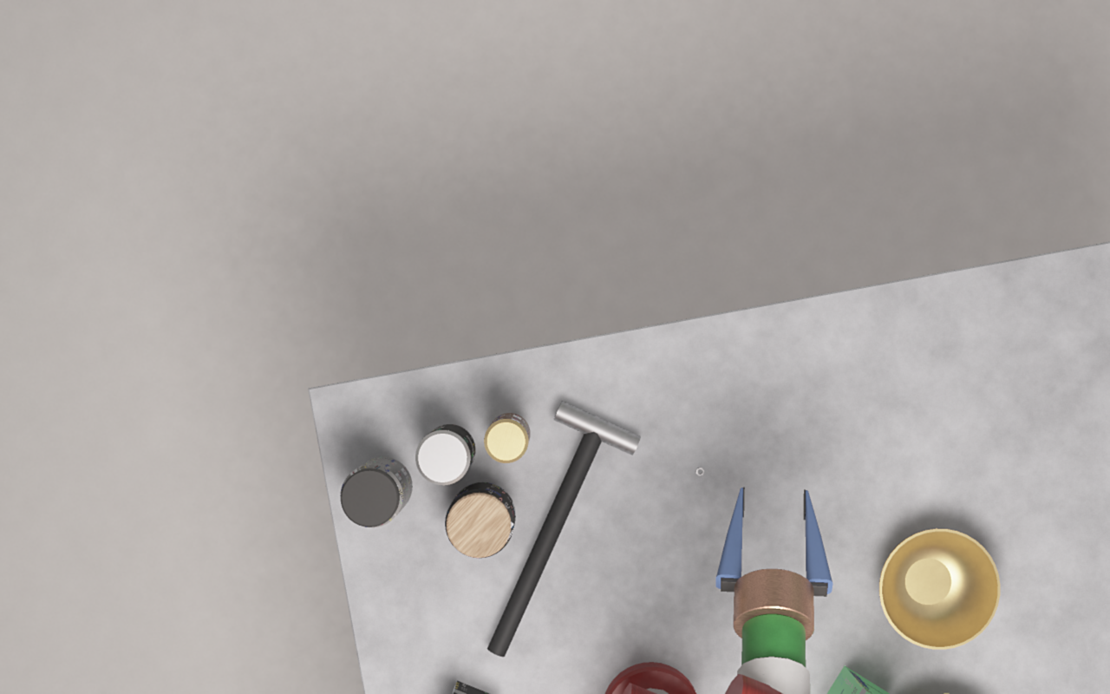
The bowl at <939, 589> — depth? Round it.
~182 cm.
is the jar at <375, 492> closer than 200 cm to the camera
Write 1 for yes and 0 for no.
1
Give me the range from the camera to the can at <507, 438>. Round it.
~168 cm.
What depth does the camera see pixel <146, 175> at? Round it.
~273 cm.
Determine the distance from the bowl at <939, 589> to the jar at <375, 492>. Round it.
~73 cm.
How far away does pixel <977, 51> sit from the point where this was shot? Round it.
~273 cm.
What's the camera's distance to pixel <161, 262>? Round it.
~273 cm.
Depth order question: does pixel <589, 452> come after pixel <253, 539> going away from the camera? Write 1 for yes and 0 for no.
0
